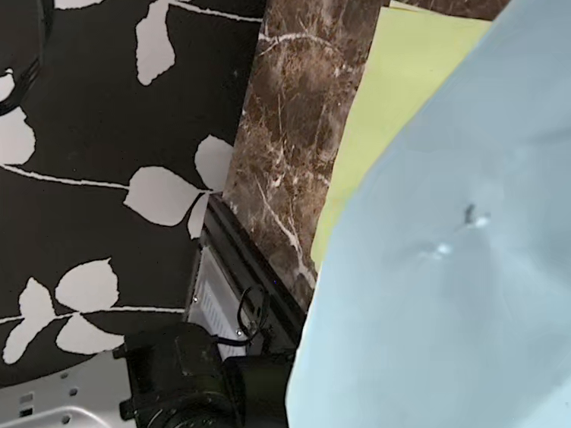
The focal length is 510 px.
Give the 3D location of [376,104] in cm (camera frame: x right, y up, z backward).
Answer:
(6.9, 7.7, -38.0)

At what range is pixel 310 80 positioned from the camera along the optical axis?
47.6 centimetres

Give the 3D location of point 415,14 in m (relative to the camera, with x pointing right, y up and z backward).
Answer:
(0.091, 0.130, -0.351)

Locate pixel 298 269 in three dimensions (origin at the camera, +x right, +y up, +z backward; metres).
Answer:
(0.013, -0.048, -0.472)

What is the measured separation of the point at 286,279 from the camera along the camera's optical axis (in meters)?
0.492

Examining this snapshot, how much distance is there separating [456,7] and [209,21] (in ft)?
1.169

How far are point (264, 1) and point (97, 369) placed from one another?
1.438ft

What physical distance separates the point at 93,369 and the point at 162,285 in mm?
351

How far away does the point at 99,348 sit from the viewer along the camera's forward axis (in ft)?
2.354

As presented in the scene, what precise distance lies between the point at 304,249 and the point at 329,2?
0.683ft

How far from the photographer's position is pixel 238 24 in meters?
0.616

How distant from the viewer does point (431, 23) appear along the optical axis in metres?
0.337

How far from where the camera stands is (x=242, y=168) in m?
0.599

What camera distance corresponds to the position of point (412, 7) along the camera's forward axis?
356mm

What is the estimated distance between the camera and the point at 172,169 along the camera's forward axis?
0.656 m

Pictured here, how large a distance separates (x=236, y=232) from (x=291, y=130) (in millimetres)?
156

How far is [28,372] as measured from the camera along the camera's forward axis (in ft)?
2.254
